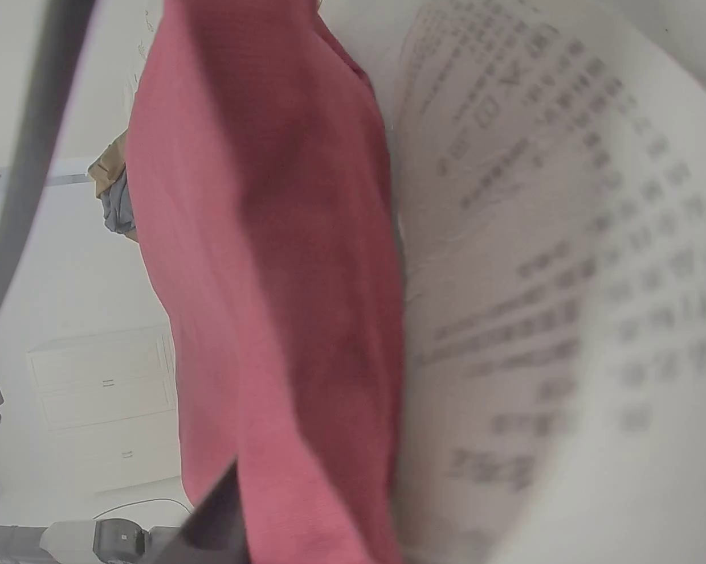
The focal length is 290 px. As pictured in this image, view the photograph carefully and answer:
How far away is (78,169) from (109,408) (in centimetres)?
265.5

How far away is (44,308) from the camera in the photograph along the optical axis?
2.10 meters

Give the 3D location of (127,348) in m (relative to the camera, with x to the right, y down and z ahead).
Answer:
(-2.105, 0.632, 2.243)

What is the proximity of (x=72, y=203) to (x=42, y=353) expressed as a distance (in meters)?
1.74

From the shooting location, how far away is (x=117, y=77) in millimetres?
954

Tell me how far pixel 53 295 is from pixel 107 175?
3124mm

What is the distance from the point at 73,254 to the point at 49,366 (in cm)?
130.5

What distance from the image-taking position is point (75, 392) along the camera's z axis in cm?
188.3

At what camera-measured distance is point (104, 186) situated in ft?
1.82

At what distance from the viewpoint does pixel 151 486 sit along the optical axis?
2.22 meters

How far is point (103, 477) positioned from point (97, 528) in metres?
3.15

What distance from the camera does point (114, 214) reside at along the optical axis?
0.58 meters

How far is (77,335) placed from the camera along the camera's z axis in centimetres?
227.7

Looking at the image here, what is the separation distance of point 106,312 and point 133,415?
3.897 ft

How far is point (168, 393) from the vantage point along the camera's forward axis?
2.42 m

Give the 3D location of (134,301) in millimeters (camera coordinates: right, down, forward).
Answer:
(-2396, 216, 2702)

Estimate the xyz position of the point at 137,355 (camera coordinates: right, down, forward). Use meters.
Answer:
(-2.023, 0.709, 2.294)

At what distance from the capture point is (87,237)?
2.45 m
